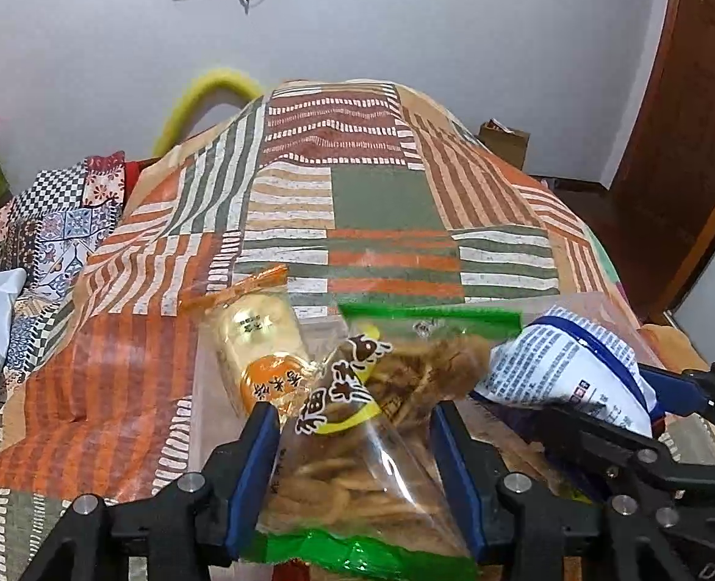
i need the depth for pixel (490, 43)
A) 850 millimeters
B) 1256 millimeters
B) 1256 millimeters
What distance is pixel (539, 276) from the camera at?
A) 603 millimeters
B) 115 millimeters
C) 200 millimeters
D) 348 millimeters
D) 348 millimeters
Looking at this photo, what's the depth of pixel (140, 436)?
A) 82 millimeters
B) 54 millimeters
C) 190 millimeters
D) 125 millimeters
C) 190 millimeters
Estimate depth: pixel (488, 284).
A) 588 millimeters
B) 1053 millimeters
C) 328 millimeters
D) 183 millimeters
C) 328 millimeters
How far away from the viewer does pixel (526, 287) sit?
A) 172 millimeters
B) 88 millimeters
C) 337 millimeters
C) 337 millimeters
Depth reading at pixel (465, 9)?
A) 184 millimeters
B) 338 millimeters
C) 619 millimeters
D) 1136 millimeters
D) 1136 millimeters
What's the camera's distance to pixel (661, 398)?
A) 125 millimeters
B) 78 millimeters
A) 125 millimeters
